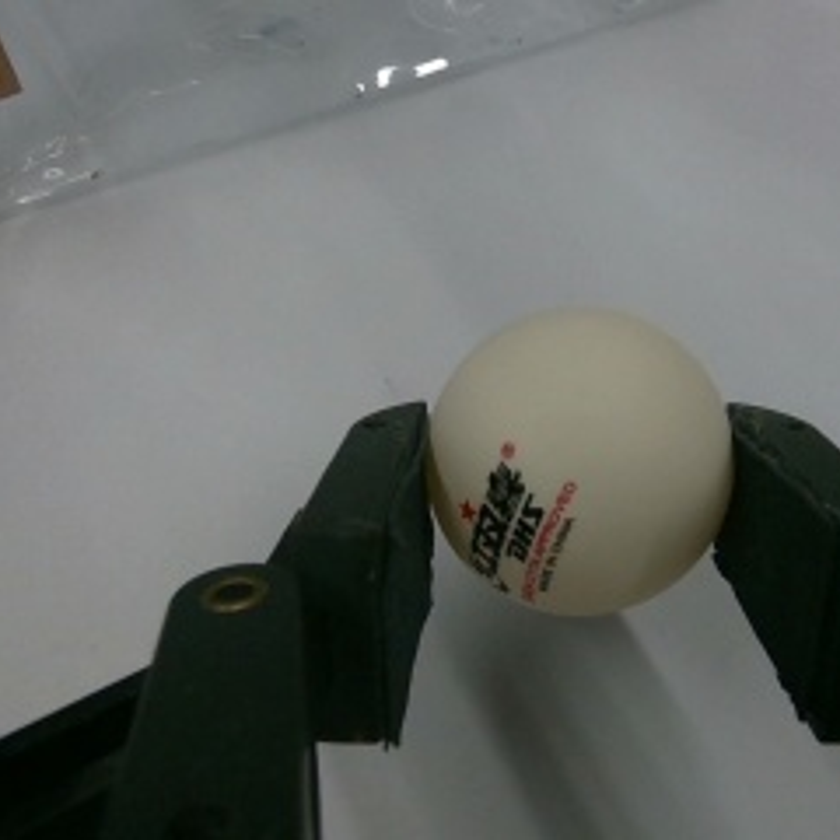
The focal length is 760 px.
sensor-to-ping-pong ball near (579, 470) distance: 7 cm
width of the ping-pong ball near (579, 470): 3 cm
